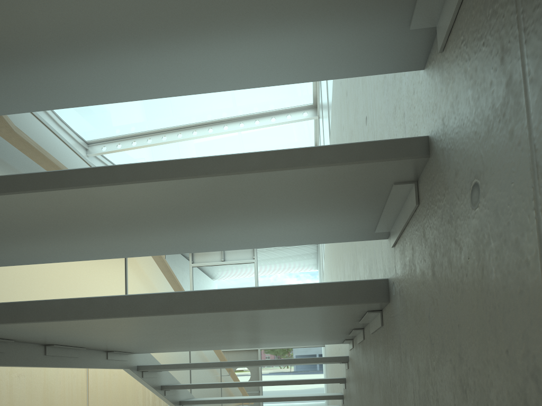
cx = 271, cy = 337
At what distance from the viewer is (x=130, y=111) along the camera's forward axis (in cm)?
785

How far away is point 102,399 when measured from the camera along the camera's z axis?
30.6ft

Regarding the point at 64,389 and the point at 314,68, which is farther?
the point at 64,389

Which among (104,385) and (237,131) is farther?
(104,385)

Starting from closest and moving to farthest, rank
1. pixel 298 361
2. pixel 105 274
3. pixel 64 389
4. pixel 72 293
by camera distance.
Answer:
pixel 72 293
pixel 105 274
pixel 298 361
pixel 64 389

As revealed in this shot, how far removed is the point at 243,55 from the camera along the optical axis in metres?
0.73

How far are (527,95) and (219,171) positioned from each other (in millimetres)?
520

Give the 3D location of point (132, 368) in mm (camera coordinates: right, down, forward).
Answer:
(-975, 221, 3168)

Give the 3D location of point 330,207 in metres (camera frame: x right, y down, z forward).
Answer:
(0.13, -0.29, 1.00)

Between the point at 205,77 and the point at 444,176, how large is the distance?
0.44m

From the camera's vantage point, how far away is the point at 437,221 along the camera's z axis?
75 centimetres

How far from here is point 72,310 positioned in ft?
4.51

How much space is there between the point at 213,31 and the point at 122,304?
850mm

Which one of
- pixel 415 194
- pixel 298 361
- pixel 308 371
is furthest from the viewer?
pixel 308 371

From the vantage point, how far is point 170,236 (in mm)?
1152

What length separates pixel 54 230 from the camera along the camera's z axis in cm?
107

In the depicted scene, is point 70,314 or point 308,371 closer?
point 70,314

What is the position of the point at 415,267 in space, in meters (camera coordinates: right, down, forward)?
(0.30, -0.14, 0.93)

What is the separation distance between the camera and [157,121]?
27.1 feet

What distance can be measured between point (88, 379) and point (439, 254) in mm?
8998

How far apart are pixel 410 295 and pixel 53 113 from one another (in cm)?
854

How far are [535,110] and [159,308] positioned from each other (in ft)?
3.62

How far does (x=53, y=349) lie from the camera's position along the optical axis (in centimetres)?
222
